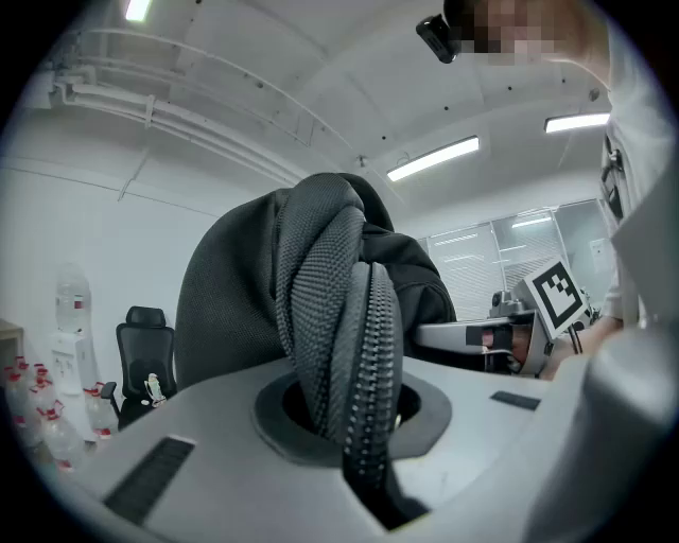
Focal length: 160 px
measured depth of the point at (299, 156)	2.27 m
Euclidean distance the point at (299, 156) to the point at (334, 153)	0.61 m
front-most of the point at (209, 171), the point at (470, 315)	the point at (209, 171)
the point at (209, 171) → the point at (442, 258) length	3.65 m
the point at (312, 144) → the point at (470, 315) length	3.84 m
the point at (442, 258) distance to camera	2.52 m
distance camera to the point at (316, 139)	2.17 m
